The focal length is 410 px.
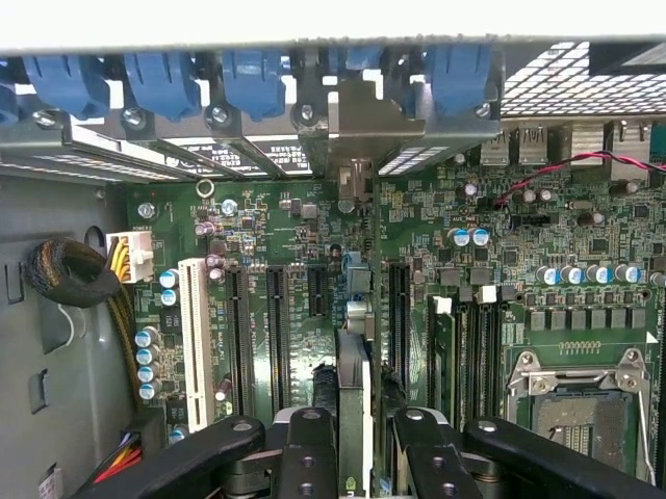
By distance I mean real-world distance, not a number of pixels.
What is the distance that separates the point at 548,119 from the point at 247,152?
0.420 ft

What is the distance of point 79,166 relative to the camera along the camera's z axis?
0.13m

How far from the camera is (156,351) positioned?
208 millimetres

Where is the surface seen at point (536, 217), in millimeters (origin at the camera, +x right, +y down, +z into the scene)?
(101, -18, 201)

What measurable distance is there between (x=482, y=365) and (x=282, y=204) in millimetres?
132

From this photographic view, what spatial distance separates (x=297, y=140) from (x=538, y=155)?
0.13 metres

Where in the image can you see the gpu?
[354, 364]

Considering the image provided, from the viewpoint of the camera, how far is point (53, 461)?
6.25 inches

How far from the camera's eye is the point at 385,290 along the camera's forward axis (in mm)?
207

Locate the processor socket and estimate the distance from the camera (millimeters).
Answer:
[579, 405], 214 millimeters

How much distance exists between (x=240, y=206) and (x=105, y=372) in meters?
0.10

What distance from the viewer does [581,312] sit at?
0.21 metres

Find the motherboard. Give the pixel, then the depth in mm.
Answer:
(259, 218), 205 mm

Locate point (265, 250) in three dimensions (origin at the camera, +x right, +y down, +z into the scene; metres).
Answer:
(-0.033, -0.002, 0.207)

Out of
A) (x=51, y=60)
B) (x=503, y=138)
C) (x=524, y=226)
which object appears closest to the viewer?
(x=51, y=60)

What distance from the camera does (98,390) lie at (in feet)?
0.62

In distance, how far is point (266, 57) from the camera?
3.17 inches

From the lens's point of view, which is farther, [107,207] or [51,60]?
[107,207]

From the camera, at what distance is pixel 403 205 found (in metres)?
0.20

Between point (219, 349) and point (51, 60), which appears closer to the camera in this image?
point (51, 60)

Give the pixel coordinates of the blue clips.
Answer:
(250,78)
